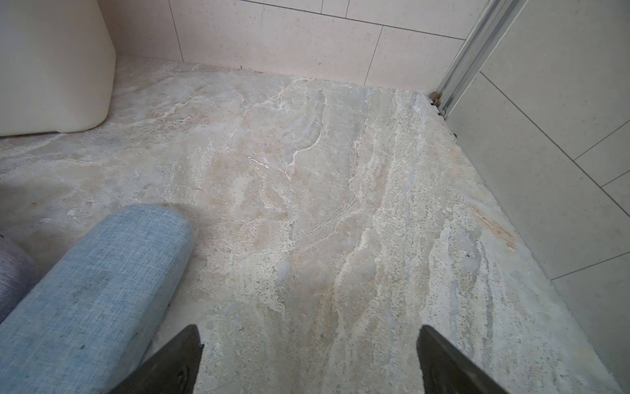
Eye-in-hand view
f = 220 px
[request] Determine whether point (x=277, y=68) is positioned farther from the camera than point (x=305, y=227).
[reply] yes
[request] Determine whether point (x=475, y=29) is positioned farther from the camera than point (x=171, y=133).
[reply] yes
[request] Determine whether point (x=464, y=113) is positioned farther from the camera than point (x=271, y=264).
[reply] yes
[request] Give me the range from the camera to point (x=287, y=60). Answer in mm.
[reply] around 367mm
